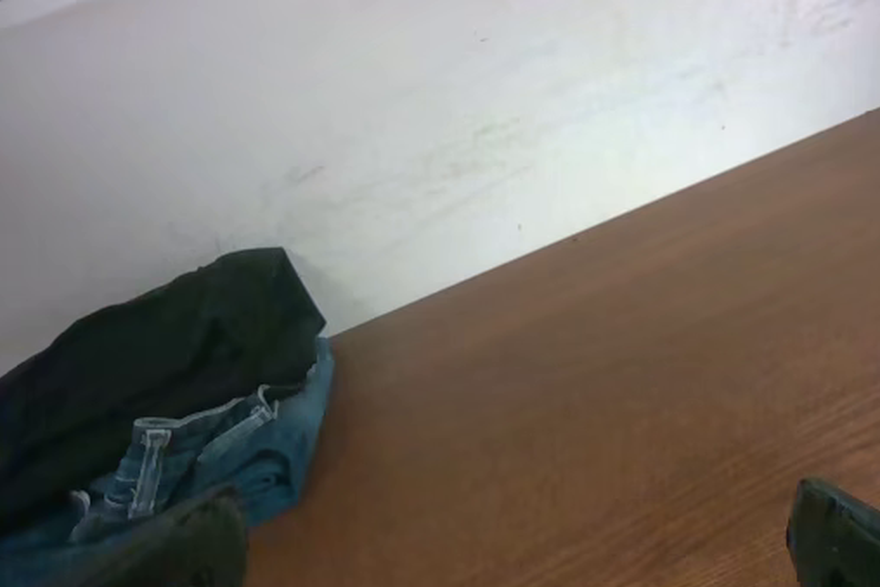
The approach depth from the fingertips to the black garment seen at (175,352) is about 28.5 centimetres.
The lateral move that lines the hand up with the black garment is 25.6 centimetres left.
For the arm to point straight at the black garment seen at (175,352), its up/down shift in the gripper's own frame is 13.4 centimetres down.
